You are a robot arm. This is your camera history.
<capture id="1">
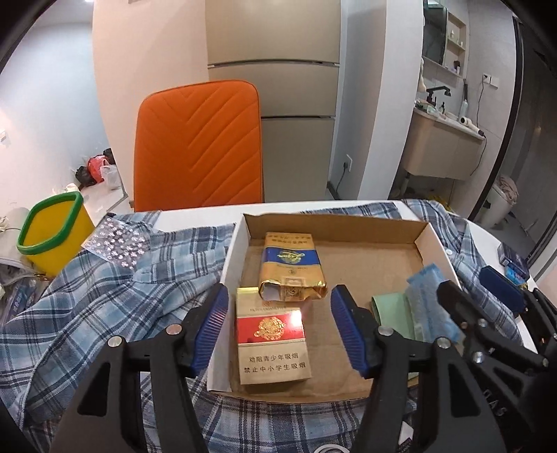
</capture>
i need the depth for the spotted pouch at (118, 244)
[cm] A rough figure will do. 23cm
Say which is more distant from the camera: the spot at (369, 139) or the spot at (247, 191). the spot at (369, 139)
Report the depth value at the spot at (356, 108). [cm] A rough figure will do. 102cm
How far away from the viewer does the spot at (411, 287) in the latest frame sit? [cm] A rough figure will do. 19cm
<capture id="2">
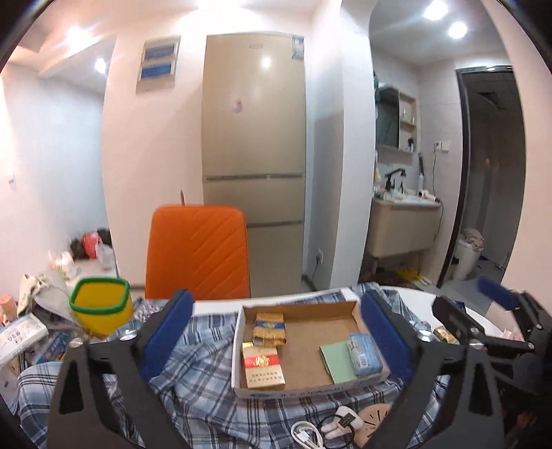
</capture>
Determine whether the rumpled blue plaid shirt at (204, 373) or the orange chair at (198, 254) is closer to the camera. the rumpled blue plaid shirt
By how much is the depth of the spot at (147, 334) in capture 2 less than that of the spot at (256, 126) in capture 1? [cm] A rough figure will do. 33cm
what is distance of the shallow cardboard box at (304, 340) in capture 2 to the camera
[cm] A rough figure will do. 35cm
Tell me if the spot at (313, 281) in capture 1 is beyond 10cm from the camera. yes
